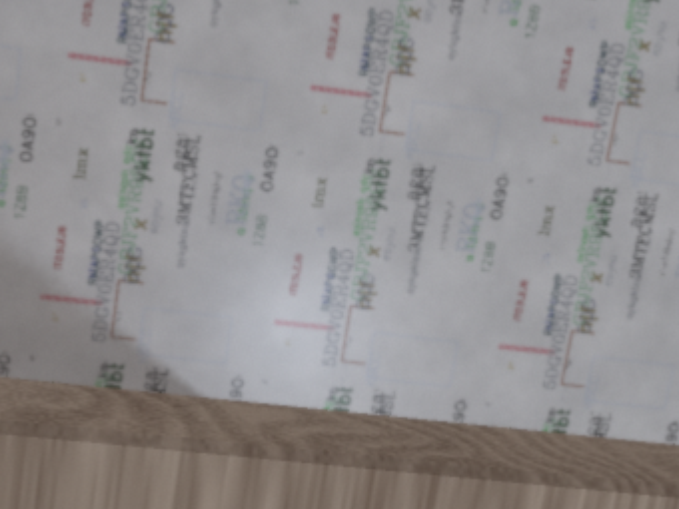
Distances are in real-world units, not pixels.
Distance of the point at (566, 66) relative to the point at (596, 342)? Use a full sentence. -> The straight-line distance between the point at (596, 342) and the point at (566, 66) is 24.3 cm.
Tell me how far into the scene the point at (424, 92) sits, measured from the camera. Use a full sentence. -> The distance from the camera to the point at (424, 92) is 97.0 cm.
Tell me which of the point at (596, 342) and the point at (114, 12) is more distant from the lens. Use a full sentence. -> Of the point at (596, 342) and the point at (114, 12), the more remote from the camera is the point at (596, 342).
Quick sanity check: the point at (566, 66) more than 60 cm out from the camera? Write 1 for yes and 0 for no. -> 1
